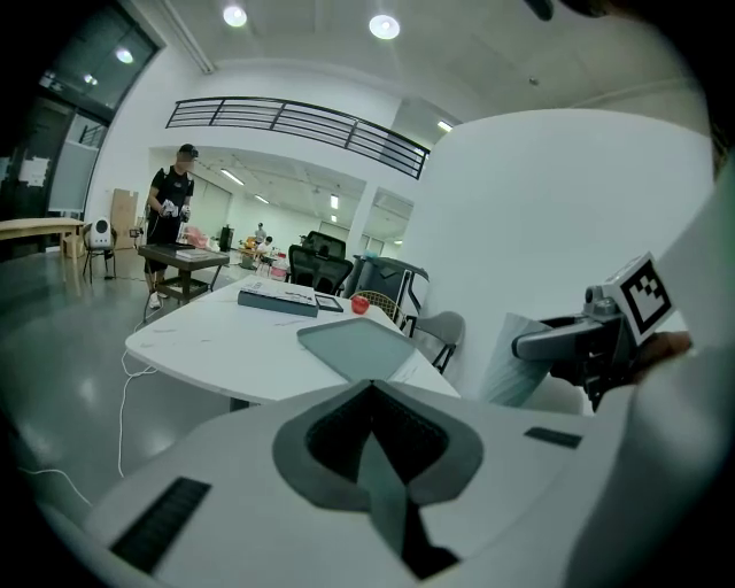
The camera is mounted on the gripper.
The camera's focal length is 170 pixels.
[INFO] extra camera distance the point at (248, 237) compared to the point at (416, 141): 1.63 meters
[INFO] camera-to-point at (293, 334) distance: 0.41 meters
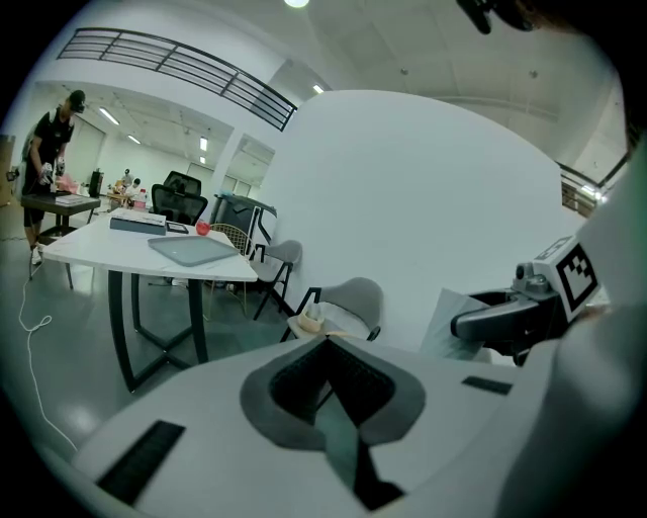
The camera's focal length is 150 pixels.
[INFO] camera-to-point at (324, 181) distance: 1.56 meters
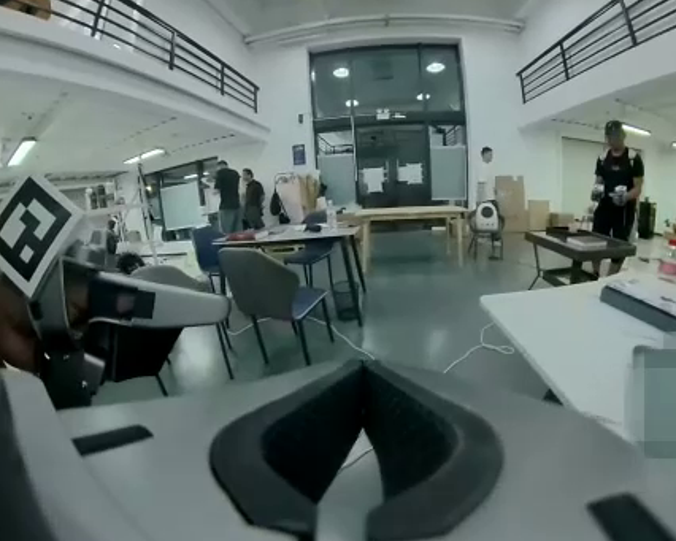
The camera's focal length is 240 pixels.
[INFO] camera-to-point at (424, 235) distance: 4.87 meters
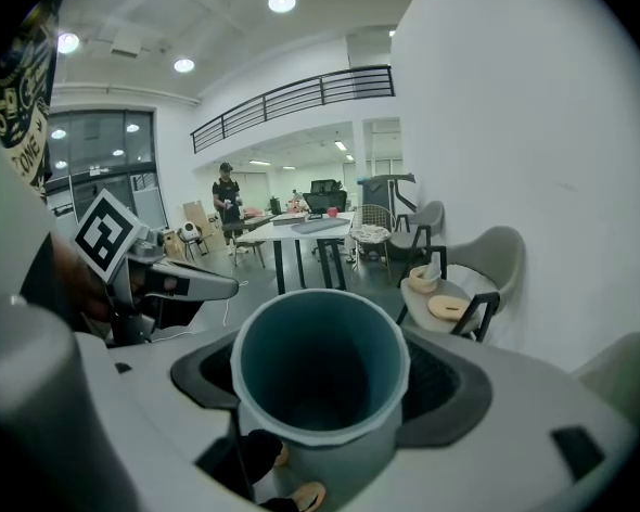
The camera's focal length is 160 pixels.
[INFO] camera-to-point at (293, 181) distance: 5.51 meters
